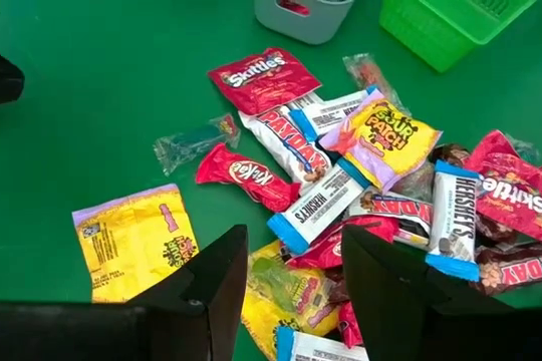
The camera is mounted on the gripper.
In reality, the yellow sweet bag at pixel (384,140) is 71mm wide.
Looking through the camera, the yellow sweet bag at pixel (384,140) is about 268mm away.
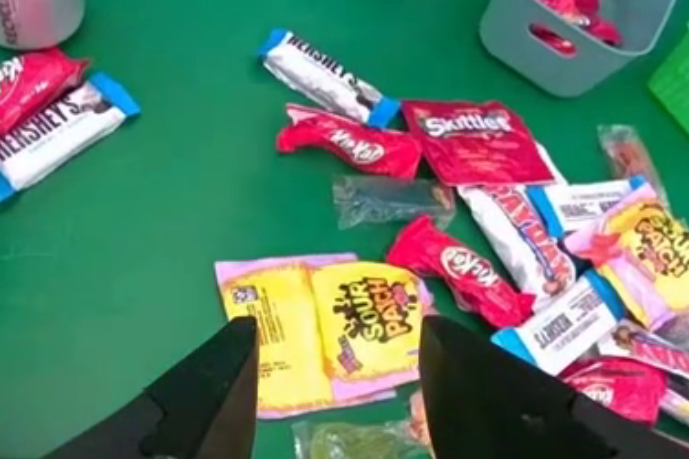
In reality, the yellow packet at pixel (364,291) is 51mm wide.
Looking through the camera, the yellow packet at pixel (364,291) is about 304mm away.
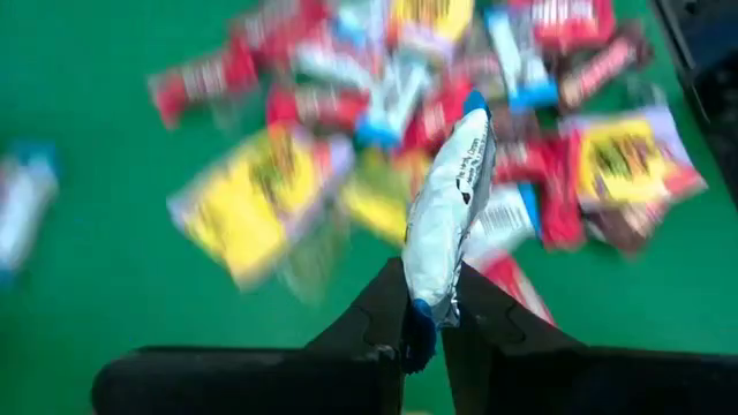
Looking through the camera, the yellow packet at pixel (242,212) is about 264mm away.
